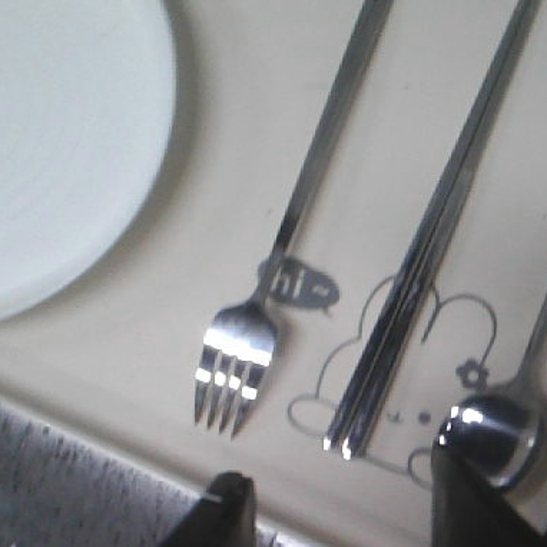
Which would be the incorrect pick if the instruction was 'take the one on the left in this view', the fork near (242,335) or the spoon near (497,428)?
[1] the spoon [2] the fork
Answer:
1
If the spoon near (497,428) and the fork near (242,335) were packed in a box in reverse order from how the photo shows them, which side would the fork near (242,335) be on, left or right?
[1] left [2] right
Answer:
2
